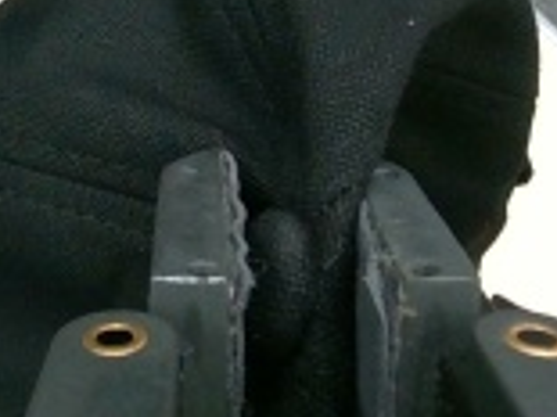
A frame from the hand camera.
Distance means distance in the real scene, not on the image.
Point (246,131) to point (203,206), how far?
That's roughly 22 mm.
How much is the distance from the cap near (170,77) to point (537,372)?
It comes to 67 mm.
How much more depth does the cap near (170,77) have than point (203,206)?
It's 22 mm farther away.
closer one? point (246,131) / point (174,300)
That's point (174,300).
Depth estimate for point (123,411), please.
Estimated at 62 mm.
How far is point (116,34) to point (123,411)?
That's roughly 70 mm.
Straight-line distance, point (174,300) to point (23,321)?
53 mm or so.
